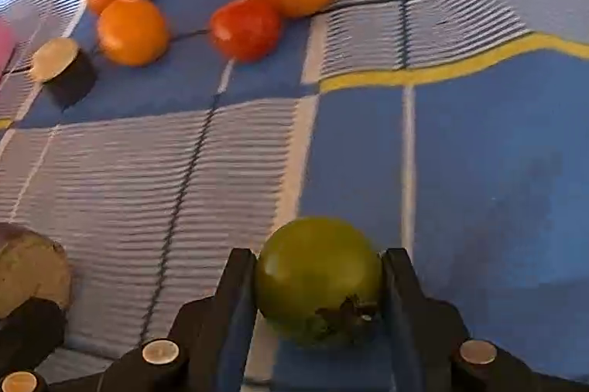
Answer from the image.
If the green tomato at (x=320, y=277) and the red tomato at (x=243, y=28) swapped places, would the green tomato at (x=320, y=277) look bigger to the camera afterward? Answer: no
Moving at the same steady speed straight from the camera, which could the gripper reach first, the green tomato at (x=320, y=277) or the red tomato at (x=243, y=28)? Answer: the green tomato
